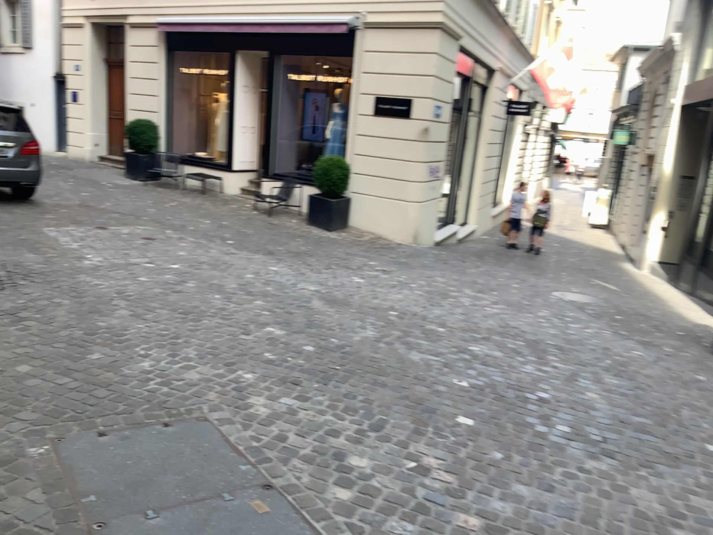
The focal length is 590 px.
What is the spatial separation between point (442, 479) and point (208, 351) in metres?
1.92

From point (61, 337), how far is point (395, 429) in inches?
89.9

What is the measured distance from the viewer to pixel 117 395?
123 inches

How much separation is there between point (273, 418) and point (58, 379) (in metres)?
1.20

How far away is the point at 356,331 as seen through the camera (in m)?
4.86

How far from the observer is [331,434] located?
296 centimetres

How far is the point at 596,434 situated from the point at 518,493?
101cm

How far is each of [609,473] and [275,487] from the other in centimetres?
166

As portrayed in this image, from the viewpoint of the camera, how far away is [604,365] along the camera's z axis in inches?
194

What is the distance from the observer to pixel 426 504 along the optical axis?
8.00ft

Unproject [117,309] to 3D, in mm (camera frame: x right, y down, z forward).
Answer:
(-1820, 323, 4621)

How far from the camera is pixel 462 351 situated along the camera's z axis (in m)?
4.73

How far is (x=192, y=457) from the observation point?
2.59 m

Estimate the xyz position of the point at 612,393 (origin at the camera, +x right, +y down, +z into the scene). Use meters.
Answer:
(1.86, 0.89, 4.22)

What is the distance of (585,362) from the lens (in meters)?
4.91

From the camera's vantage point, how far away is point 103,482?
2312mm

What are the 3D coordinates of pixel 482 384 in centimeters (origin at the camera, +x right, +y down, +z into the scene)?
(88, 79, 400)
